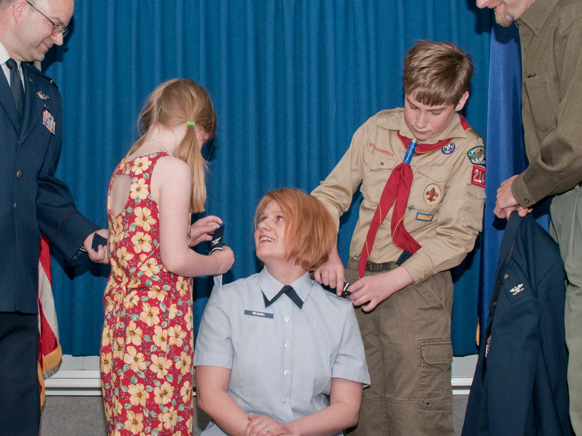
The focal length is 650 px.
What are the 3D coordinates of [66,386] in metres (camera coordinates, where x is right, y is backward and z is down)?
(-0.96, -2.73, 0.72)

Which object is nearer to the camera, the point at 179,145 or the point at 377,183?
the point at 179,145

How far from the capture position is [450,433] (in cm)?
217

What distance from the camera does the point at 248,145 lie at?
297 centimetres

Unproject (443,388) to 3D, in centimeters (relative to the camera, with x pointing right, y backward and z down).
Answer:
(51, -217, 56)

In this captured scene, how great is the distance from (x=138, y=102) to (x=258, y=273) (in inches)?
54.4

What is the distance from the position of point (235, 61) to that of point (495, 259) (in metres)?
1.44

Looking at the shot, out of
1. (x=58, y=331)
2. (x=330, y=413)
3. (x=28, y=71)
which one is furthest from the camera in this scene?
(x=58, y=331)

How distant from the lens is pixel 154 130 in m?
2.00

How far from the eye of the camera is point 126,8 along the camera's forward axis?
9.75 feet

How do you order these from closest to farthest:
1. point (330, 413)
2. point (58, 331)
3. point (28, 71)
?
point (330, 413)
point (28, 71)
point (58, 331)

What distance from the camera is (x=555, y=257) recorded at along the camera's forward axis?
1935 mm

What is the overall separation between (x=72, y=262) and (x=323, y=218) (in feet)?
3.21

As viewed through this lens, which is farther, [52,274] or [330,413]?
[52,274]

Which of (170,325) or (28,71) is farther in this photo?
(28,71)

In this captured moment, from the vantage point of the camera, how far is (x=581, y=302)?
1.86 m

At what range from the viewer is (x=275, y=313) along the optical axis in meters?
1.91

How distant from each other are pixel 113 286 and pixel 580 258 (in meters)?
1.37

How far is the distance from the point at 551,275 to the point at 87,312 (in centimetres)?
200

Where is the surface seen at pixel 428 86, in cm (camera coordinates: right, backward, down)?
(45, -216, -43)

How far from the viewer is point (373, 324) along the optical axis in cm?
225

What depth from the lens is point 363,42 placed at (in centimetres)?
297

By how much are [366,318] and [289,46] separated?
1.36 meters
